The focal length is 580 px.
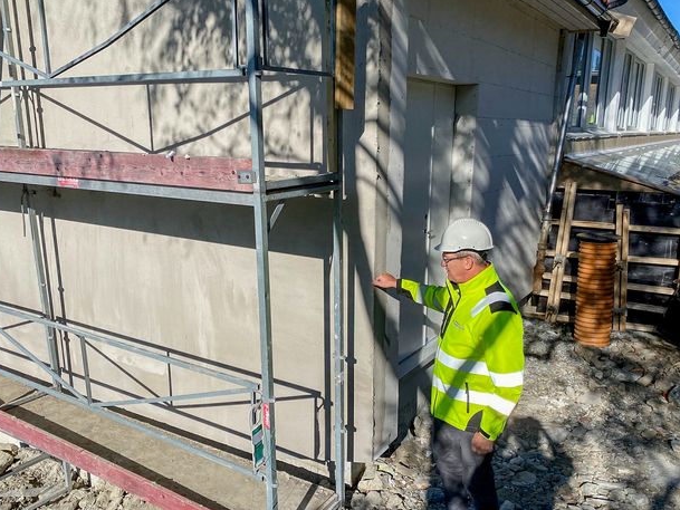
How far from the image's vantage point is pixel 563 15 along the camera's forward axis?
257 inches

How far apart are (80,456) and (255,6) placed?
357cm

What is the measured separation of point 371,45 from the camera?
3.64 m

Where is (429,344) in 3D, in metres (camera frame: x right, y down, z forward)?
(0.84, 0.84, 5.36)

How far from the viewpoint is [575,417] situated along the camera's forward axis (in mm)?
5388

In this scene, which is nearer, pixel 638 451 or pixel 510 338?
pixel 510 338

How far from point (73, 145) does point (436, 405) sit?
12.5 feet

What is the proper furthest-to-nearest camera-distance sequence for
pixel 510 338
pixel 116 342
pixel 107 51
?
pixel 107 51, pixel 116 342, pixel 510 338

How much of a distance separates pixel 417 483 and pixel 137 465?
7.01 feet

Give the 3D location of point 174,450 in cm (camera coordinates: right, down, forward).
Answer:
(-130, 154, 457)

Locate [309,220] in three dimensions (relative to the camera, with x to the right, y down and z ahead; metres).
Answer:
(-0.21, -0.24, 4.01)

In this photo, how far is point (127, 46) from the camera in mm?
4623

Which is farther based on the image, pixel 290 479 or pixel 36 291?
pixel 36 291

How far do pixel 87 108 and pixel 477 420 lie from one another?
4014 mm

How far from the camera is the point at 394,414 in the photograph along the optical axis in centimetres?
447

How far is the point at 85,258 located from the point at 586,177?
20.8ft

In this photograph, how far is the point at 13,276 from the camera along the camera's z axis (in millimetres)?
6232

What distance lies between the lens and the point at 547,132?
775 centimetres

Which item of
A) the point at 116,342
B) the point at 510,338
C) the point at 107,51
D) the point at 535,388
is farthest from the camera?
the point at 535,388

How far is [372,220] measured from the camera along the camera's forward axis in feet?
12.5

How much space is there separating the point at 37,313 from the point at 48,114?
6.91 ft

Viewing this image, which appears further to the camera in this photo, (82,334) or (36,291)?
(36,291)

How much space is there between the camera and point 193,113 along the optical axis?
4.39 metres
